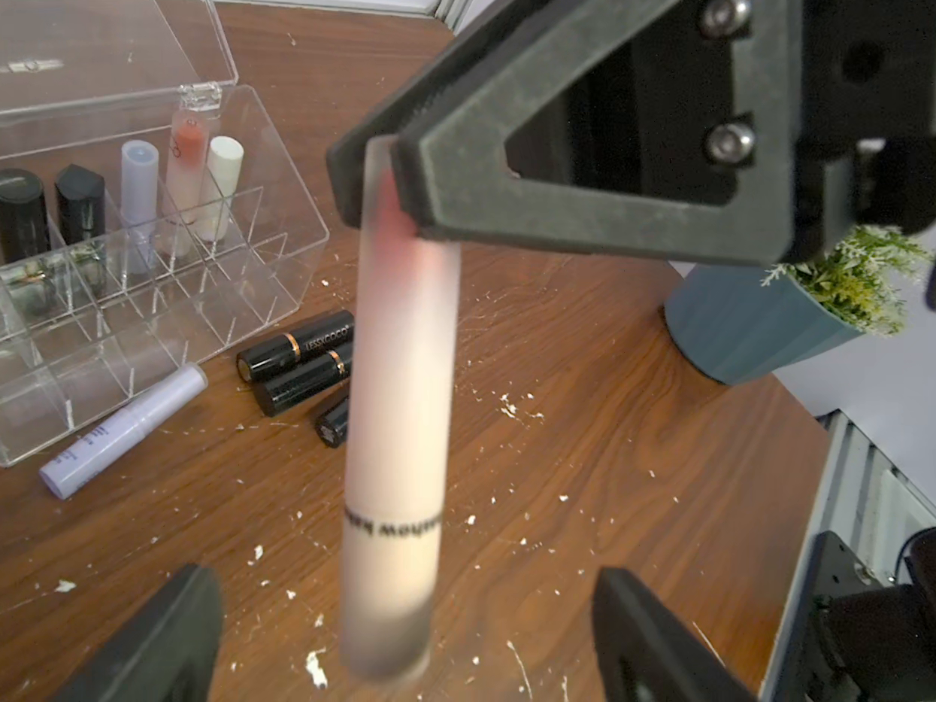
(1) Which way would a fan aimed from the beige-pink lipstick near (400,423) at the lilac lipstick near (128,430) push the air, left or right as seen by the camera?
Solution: left
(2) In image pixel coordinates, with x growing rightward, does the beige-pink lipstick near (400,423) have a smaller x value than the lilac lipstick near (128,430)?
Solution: no
